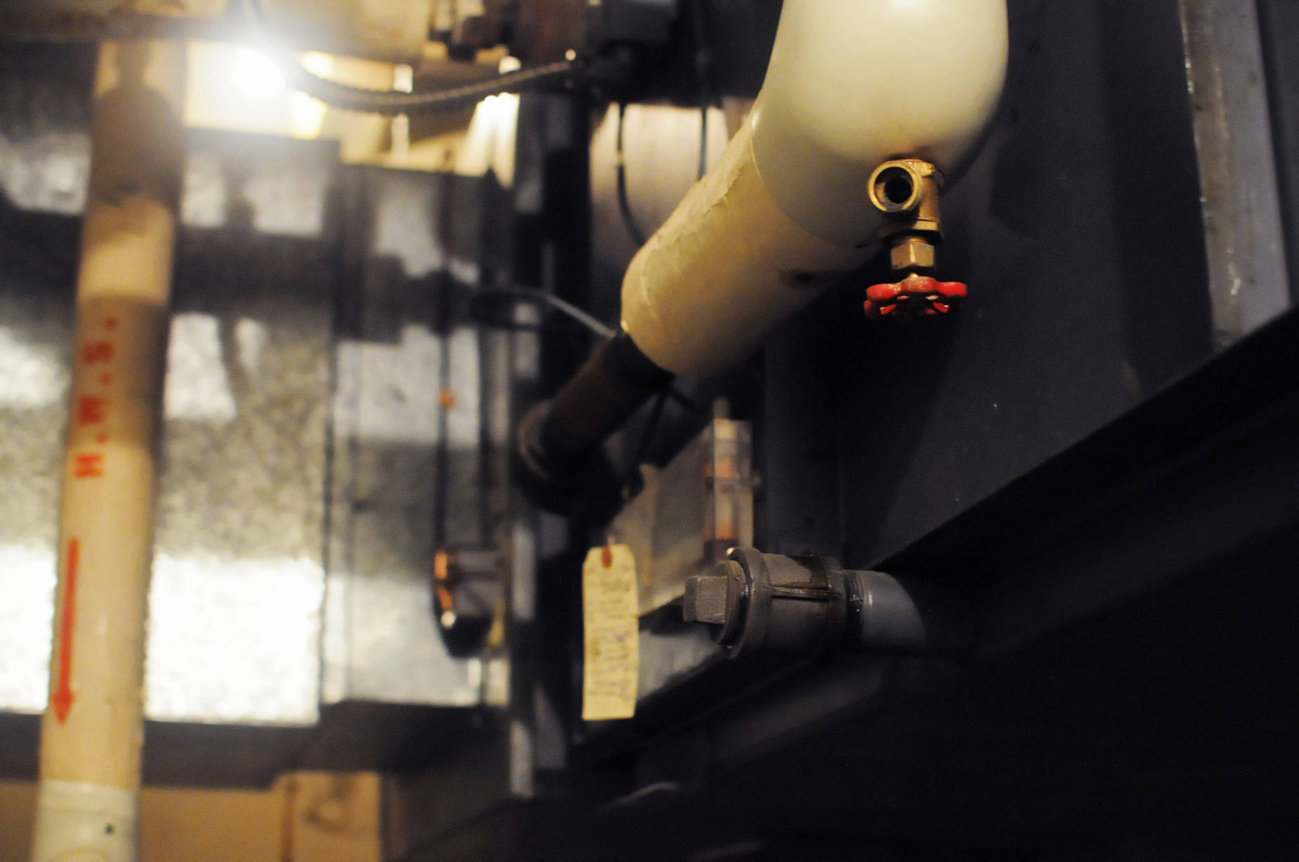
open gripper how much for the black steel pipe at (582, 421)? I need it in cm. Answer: 5.0cm
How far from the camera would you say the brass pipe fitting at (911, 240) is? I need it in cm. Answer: 99.9cm
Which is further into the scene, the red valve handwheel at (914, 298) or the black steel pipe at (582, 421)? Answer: The black steel pipe
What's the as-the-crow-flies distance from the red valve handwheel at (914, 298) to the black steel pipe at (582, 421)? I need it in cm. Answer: 48.4cm
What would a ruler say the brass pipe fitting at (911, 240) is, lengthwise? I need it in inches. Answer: 3.1in
